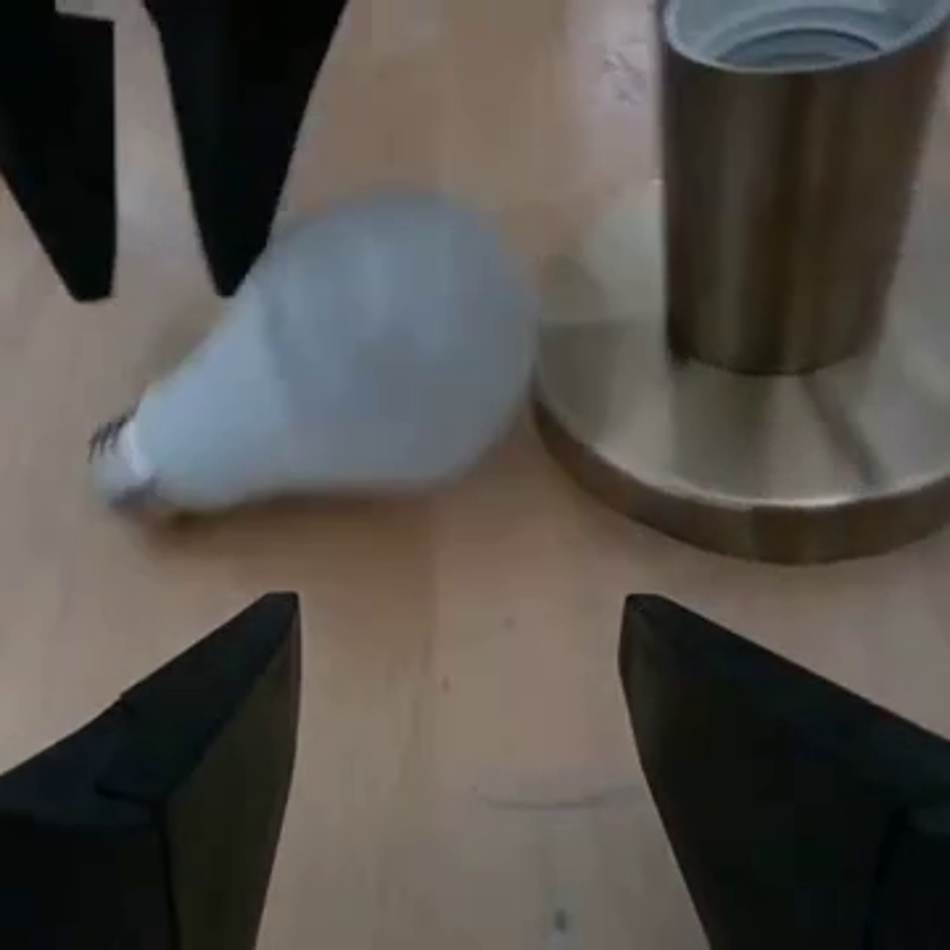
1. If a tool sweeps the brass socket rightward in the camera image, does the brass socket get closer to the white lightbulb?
No.
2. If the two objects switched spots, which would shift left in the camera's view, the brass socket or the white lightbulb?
The brass socket.
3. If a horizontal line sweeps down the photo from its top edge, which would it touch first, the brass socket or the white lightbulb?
The brass socket.
